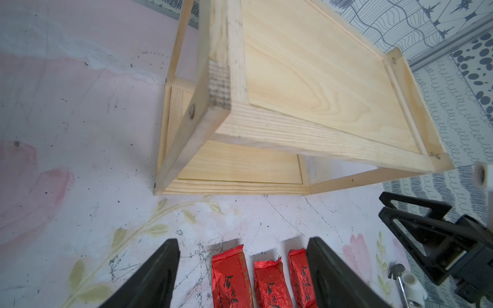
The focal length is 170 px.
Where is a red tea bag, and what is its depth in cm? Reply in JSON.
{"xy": [231, 289], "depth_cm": 23.5}
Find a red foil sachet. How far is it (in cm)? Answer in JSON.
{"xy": [302, 285], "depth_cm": 29.2}
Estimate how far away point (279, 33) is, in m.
0.134
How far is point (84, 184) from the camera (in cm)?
21.0
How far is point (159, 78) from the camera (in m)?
0.302
